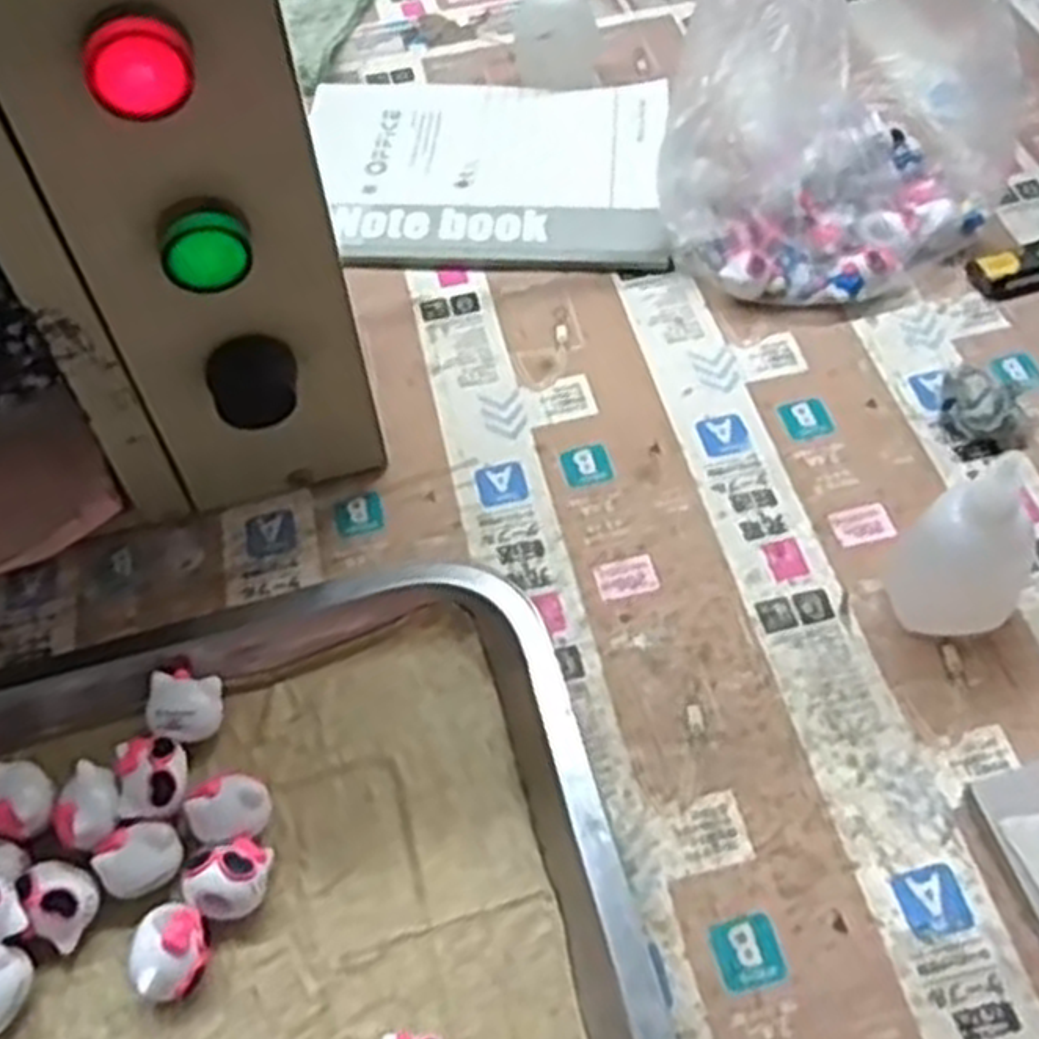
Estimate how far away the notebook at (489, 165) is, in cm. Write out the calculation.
Edges: (319, 174), (658, 172)
Real size ≈ 17.8 cm
Size in pixels = √((658 − 319)² + (174 − 172)²) = 339 px
Focal length ≈ 1130 px
Depth = focal length × real size ÷ size in pixels = 1130 × 17.8 ÷ 339 = 59.3 cm
